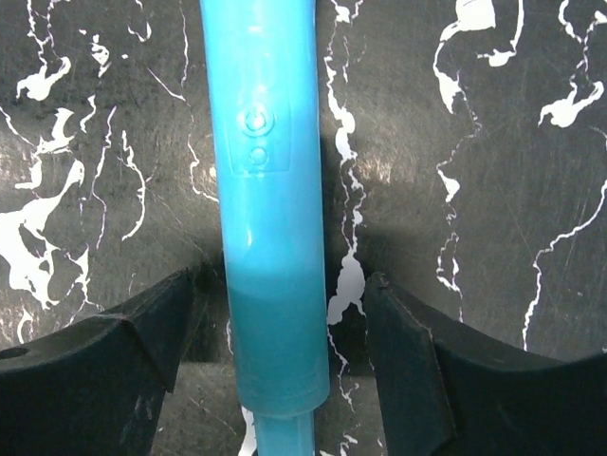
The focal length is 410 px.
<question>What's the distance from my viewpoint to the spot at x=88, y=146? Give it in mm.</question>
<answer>152 millimeters</answer>
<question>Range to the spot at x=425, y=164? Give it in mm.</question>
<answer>149 millimeters</answer>
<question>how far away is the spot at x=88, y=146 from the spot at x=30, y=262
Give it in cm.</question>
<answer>5 centimeters</answer>
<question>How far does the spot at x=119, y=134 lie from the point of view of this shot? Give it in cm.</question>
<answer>15 centimeters</answer>
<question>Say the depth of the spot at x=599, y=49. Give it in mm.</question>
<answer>143 millimeters</answer>
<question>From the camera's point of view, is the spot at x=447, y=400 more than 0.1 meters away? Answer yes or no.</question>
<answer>no</answer>
